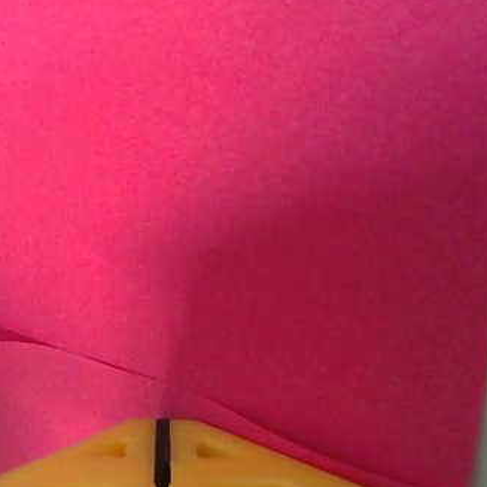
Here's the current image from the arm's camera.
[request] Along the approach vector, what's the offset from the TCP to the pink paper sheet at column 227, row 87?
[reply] 0.6 cm
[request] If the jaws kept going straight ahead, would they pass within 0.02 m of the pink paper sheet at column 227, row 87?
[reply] no
